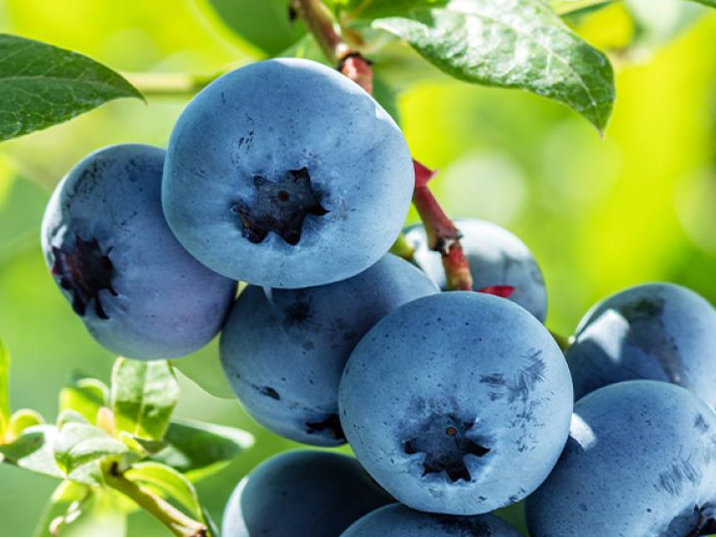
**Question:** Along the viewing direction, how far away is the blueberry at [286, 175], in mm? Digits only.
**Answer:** 126

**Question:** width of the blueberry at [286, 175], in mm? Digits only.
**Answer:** 16

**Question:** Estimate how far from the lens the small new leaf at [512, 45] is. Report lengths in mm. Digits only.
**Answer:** 131

